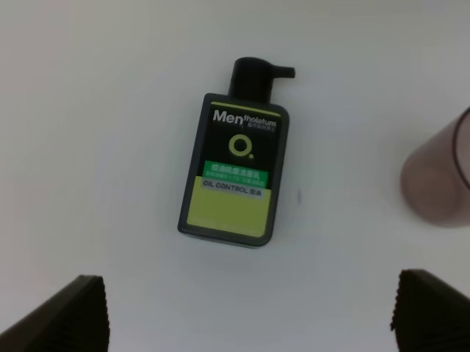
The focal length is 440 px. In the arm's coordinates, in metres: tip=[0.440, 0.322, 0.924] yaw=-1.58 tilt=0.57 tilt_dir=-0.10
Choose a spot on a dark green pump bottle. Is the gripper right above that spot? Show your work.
Dark green pump bottle: pixel (233, 177)
Going straight down, the gripper lands at: (226, 264)
Gap right in the picture: about 0.004 m
Gap up in the picture: about 0.059 m
Picture right, in the arm's axes = (cos(yaw), sin(yaw)) = (cos(-1.58), sin(-1.58)) = (-0.009, -1.000)
Picture up, in the arm's axes = (-sin(yaw), cos(yaw)) = (1.000, -0.009)
Move = gap right * picture right + gap up * picture up = 0.004 * (-0.009, -1.000) + 0.059 * (1.000, -0.009) = (0.059, -0.005) m
Target = tip + move = (0.440, 0.322) + (0.059, -0.005) = (0.499, 0.317) m
Distance to move = sqrt(0.059^2 + (-0.005)^2) = 0.059 m
Lined up (within 0.02 m)? 0.059 >= 0.02, so no
